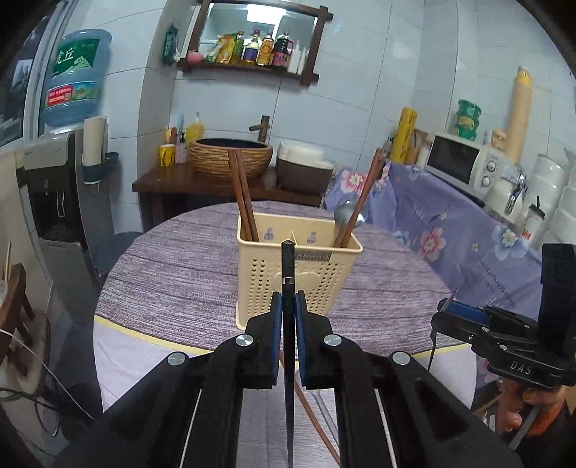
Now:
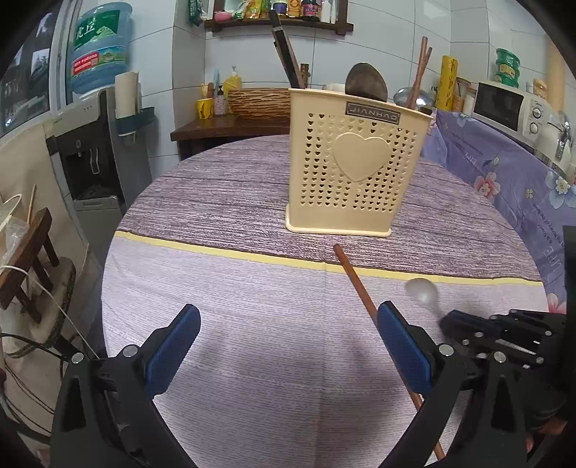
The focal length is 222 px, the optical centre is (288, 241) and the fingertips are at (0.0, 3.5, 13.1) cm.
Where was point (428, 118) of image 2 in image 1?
[358, 253]
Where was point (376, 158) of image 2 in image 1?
[308, 285]
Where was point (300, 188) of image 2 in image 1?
[246, 305]
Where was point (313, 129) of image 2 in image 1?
[256, 269]
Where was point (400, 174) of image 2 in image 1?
[329, 292]
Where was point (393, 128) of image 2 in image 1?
[324, 264]
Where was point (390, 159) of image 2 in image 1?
[319, 284]
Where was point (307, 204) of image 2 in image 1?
[253, 313]
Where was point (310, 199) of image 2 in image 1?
[254, 311]
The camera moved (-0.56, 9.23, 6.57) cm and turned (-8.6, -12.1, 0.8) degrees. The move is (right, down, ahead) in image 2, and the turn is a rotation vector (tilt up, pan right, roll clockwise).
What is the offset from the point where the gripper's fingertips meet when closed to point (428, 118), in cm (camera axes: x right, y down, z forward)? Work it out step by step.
Same point in image 1: (358, 253)
Lens distortion: too large to triangulate
Depth ≈ 15.4 cm
Right of the camera ≈ 13.3 cm
Down from the camera ≈ -11.6 cm
Offset = (right, down, depth) - fingertips = (13.3, -11.6, 15.4) - (0.0, 3.5, 13.1) = (13.3, -15.1, 2.3) cm
If I closed now, would that point be between the fingertips? no
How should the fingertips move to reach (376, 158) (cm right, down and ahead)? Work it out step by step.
Same point in image 1: (308, 285)
Lens distortion: too large to triangulate
Depth ≈ 18.8 cm
Right of the camera ≈ 8.3 cm
Down from the camera ≈ -7.9 cm
Offset = (right, down, depth) - fingertips = (8.3, -7.9, 18.8) - (0.0, 3.5, 13.1) = (8.3, -11.4, 5.7) cm
If I closed now, would that point be between the fingertips? no
